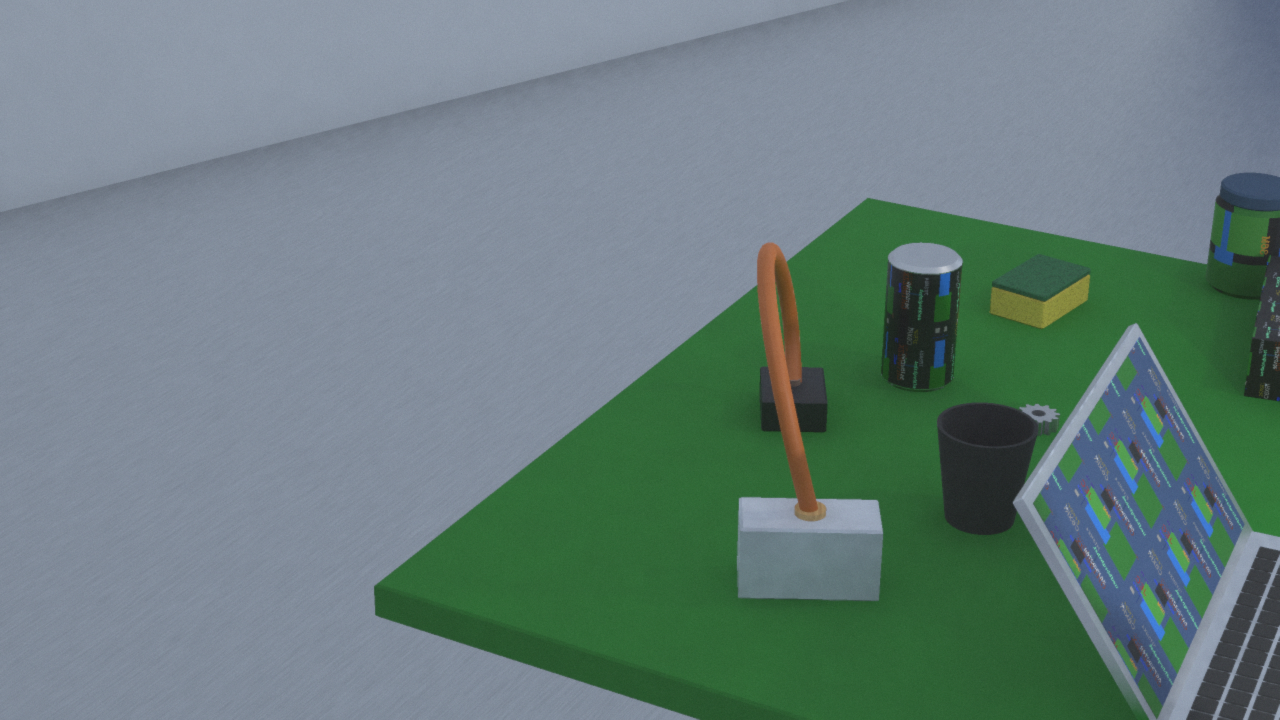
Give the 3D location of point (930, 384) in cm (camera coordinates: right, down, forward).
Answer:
(26.2, 2.2, 194.5)

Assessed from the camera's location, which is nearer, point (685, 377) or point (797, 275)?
point (685, 377)

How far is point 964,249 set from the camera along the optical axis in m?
2.258

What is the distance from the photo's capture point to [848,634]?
62.45 inches

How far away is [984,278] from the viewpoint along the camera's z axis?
218.9cm

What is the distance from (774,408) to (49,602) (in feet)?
5.323

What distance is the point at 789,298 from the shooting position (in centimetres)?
187.2

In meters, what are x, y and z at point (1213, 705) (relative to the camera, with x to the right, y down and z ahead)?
(0.394, 0.238, 1.485)

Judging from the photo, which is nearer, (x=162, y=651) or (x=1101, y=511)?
(x=1101, y=511)

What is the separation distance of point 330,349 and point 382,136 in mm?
1152

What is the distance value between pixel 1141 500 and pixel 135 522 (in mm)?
2117

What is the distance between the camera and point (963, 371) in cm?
199.2

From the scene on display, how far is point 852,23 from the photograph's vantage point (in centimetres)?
580.6

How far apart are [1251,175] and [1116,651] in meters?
0.852

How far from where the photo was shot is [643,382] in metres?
1.965

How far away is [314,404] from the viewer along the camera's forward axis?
3.714 m

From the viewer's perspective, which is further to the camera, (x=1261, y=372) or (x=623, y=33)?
(x=623, y=33)
